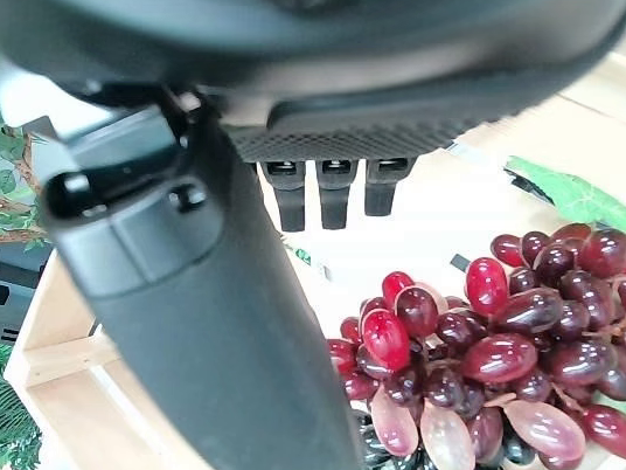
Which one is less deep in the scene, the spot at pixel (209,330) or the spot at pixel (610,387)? spot at pixel (209,330)
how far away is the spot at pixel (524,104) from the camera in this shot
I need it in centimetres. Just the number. 6.2
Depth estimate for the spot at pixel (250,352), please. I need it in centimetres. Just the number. 6.6
